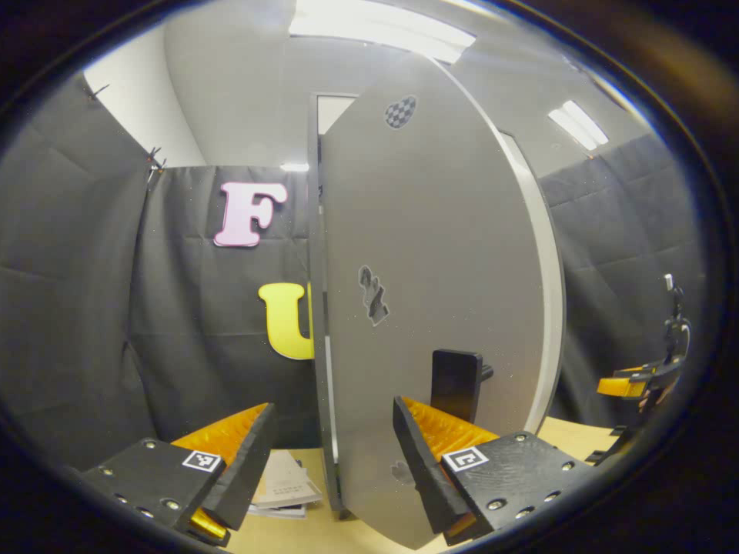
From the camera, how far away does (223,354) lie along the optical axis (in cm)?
67.9

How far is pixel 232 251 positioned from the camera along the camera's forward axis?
778mm

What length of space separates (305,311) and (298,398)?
1.205ft

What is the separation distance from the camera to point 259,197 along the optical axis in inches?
34.68

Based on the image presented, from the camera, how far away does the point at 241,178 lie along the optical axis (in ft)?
2.805

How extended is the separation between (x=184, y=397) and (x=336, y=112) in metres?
1.047

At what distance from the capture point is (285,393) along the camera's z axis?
732 millimetres

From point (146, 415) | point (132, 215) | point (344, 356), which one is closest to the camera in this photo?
point (344, 356)

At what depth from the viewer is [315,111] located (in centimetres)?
36.5

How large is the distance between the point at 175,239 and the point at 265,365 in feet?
2.060

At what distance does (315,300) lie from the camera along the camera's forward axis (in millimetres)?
319

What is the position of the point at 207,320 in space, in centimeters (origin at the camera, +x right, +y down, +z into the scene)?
(-53.8, 16.8, 68.3)

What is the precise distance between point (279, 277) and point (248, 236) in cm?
21.7

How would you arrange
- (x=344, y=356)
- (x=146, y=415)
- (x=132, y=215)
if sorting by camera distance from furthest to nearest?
1. (x=132, y=215)
2. (x=146, y=415)
3. (x=344, y=356)

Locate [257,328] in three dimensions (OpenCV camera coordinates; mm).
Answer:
(-374, 202, 751)

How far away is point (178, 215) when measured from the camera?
2.337ft

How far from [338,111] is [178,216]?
0.754m

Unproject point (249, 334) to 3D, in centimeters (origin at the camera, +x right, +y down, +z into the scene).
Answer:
(-40.0, 22.2, 73.4)

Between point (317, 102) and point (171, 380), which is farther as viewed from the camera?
point (171, 380)

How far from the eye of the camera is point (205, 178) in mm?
787

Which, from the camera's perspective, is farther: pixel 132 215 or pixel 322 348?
pixel 132 215

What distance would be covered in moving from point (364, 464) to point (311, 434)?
672 millimetres

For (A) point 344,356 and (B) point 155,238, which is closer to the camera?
(A) point 344,356
